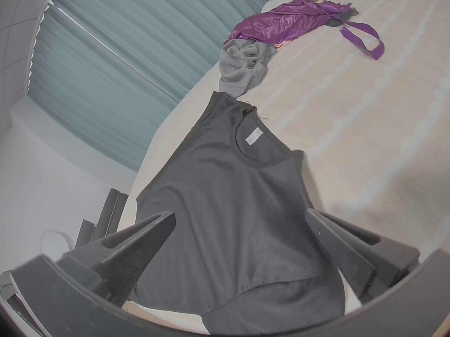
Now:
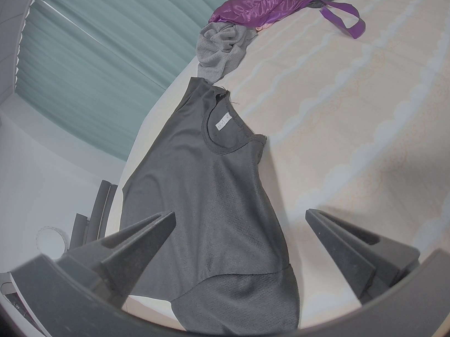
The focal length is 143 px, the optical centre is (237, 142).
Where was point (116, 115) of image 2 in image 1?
[128, 125]
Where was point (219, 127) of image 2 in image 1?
[250, 142]
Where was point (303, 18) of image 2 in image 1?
[322, 36]
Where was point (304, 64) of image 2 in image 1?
[330, 83]
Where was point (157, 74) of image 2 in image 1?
[171, 87]
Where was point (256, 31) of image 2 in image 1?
[275, 48]
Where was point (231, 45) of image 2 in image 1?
[254, 61]
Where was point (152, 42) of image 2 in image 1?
[167, 56]
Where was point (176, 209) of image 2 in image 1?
[206, 222]
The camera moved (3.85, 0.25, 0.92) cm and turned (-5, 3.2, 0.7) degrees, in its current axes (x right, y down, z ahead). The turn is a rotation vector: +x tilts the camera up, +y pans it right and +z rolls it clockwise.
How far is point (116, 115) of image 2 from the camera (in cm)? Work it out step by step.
In image 1: (128, 125)
Lens distortion: too large to triangulate
Depth ~ 158.8 cm
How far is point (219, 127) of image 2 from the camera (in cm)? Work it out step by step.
In image 1: (250, 142)
Lens distortion: small
Corrected for the turn = (250, 142) rotated by (5, -3.2, -0.7) degrees = (242, 129)
Shift in x = 242 - 219 = 23 px
Pixels from centre = 242 - 237 = 5 px
Depth = (focal length * move right - pixels from centre * move ahead) / shift = (143 * 3.85 - 5 * 0.92) / 23 = (550.55 - 4.6) / 23 = 545.95 / 23 = 23.7 cm
